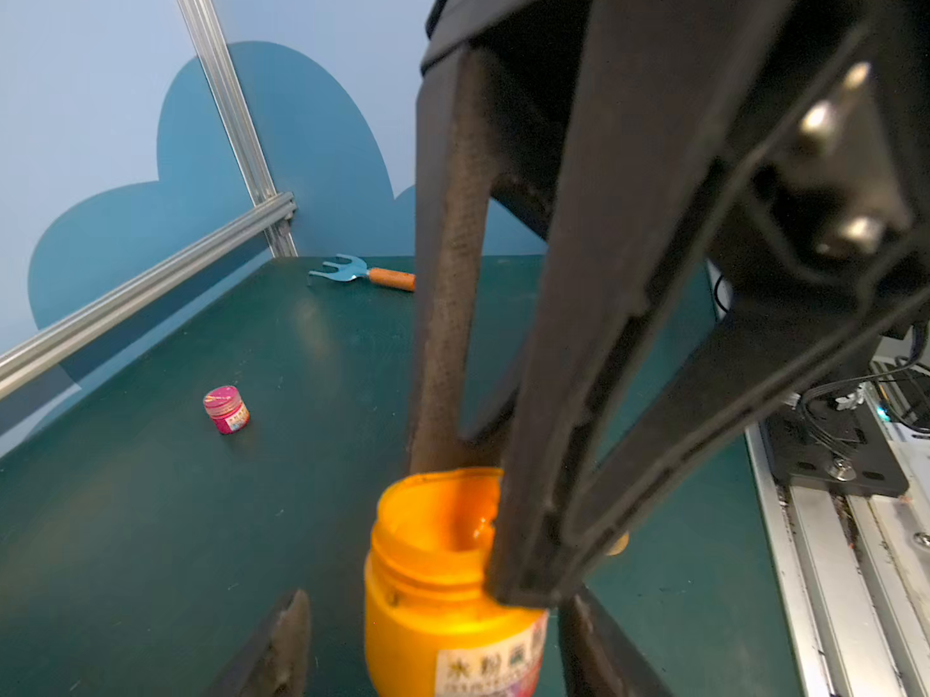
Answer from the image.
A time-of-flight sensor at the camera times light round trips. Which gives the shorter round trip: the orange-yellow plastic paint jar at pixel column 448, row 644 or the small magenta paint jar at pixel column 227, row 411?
The orange-yellow plastic paint jar.

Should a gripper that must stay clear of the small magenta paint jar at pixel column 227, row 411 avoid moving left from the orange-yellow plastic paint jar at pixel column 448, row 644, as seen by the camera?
Yes.

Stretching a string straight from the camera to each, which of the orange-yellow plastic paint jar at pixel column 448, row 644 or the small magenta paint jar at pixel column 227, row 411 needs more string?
The small magenta paint jar.

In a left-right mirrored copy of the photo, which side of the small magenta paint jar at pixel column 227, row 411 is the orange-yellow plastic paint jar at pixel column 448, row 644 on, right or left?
Left.

